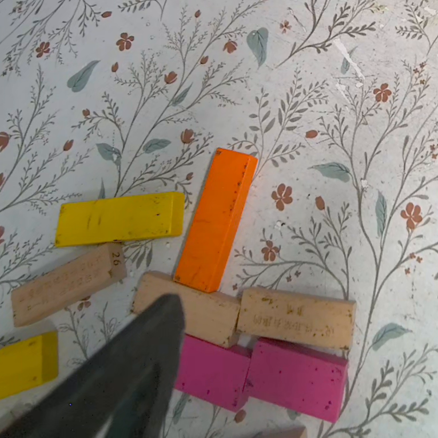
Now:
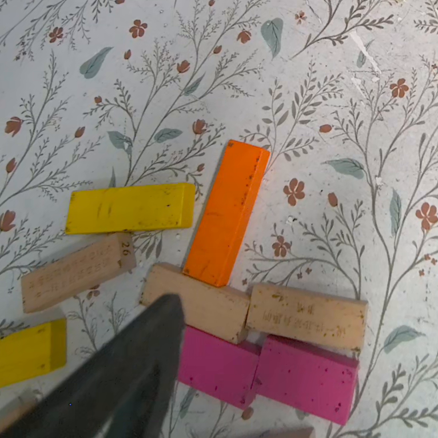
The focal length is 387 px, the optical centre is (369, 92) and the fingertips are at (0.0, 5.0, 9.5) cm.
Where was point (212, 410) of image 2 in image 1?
[205, 414]
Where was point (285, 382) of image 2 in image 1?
[276, 383]
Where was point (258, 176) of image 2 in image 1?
[246, 183]
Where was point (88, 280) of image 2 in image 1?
[79, 291]
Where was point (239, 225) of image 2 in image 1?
[229, 231]
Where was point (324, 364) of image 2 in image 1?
[314, 364]
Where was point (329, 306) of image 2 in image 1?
[318, 307]
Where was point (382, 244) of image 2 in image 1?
[368, 245]
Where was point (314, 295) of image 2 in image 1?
[303, 297]
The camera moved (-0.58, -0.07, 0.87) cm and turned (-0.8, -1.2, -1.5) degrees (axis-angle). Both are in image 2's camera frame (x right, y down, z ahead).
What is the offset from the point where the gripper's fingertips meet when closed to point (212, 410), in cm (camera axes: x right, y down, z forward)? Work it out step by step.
Same point in image 1: (205, 414)
Lens distortion: small
Corrected for the turn = (205, 414) rotated by (0.8, 1.2, 1.5) degrees = (208, 398)
Shift in y = 398 - 410 = -12 px
Pixels from centre = 398 - 92 = 306 px
Depth = (focal length * move down - pixels from centre * move ahead) / shift = (387 * (-0.07) - 306 * 0.87) / (-12) = (-27.09 - 266.22) / (-12) = -293.31 / (-12) = 24.4 cm
Right of the camera ≈ -10.0 cm
Down from the camera ≈ 18.8 cm
From the fingertips = (right, down, depth) - fingertips = (-10.0, 18.8, 24.4) - (0.0, 5.0, 9.5) = (-10.0, 13.8, 14.9) cm
Between the fingers? no
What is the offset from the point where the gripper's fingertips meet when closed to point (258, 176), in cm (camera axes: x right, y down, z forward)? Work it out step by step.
Same point in image 1: (246, 183)
Lens distortion: small
Corrected for the turn = (246, 183) rotated by (0.8, 1.2, 1.5) degrees = (253, 174)
Shift in x = 253 - 258 = -5 px, too small to triangulate
Depth ≈ 27.6 cm
Right of the camera ≈ -7.9 cm
Down from the camera ≈ 5.7 cm
From the fingertips = (right, down, depth) - fingertips = (-7.9, 5.7, 27.6) - (0.0, 5.0, 9.5) = (-7.9, 0.7, 18.1) cm
Between the fingers? no
